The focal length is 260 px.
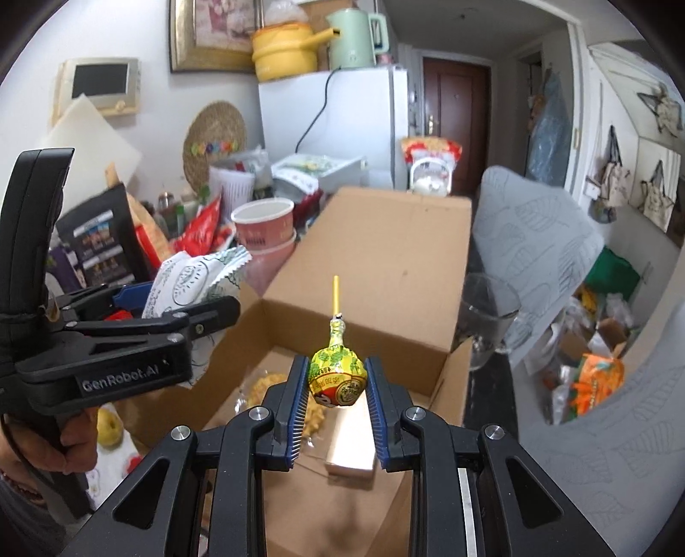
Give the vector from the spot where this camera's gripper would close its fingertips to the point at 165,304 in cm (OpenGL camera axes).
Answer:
(-10.6, 2.9, -0.7)

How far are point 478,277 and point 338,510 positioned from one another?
12.28 inches

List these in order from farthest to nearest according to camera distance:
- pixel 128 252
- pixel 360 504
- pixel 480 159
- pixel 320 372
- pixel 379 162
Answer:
pixel 480 159
pixel 379 162
pixel 128 252
pixel 360 504
pixel 320 372

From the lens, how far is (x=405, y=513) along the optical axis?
0.123 m

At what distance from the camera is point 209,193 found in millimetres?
519

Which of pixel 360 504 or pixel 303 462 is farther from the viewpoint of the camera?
pixel 303 462

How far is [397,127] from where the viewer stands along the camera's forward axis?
697 millimetres

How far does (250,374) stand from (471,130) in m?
3.740

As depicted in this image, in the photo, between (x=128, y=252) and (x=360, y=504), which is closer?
(x=360, y=504)

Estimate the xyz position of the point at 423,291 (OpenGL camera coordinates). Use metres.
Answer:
(0.096, 0.001, -0.282)

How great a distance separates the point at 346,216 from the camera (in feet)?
1.265

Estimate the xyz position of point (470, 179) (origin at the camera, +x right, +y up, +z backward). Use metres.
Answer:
(1.835, 1.562, -3.067)

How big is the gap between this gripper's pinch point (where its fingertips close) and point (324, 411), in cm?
16.6

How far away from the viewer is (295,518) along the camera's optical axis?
0.184 meters

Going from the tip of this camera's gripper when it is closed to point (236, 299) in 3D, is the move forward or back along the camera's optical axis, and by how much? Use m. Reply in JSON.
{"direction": "forward", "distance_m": 0.024}

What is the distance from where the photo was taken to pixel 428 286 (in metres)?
0.285

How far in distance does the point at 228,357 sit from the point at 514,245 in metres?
0.567

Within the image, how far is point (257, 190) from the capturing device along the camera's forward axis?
0.455 m

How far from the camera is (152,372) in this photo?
3.17 inches

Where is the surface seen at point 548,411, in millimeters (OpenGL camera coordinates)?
(989, -556, -846)

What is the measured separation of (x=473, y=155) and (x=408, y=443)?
3.815 metres

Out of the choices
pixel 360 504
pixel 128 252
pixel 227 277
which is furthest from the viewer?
pixel 128 252

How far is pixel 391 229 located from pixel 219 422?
33.6 centimetres

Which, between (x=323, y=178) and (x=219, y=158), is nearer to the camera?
(x=323, y=178)

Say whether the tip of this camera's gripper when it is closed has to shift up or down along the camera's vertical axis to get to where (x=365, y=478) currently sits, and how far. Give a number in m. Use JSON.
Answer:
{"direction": "down", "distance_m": 0.147}

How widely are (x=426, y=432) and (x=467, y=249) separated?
0.293 meters

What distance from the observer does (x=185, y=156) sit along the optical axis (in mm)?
422
